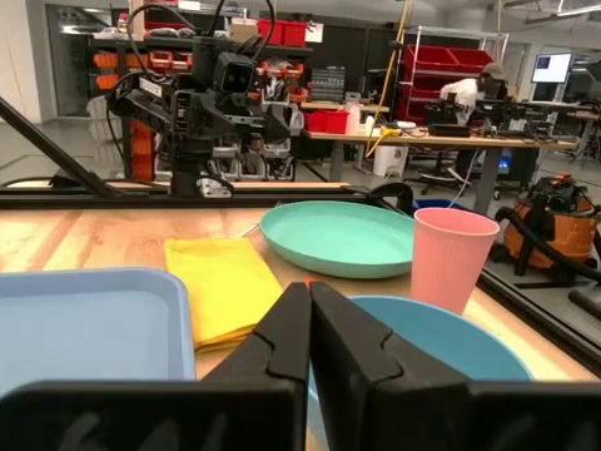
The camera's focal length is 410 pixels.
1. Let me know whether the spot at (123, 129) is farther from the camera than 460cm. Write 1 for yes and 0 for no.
0
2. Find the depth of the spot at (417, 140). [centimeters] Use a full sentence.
The range from the camera to the spot at (417, 140) is 242.6cm.
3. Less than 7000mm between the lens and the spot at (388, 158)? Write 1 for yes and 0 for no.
1
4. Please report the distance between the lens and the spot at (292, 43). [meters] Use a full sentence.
The estimated depth of the spot at (292, 43) from the camera is 2.179m.
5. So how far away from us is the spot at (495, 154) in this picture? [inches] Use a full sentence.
The distance from the camera to the spot at (495, 154) is 117.0in.
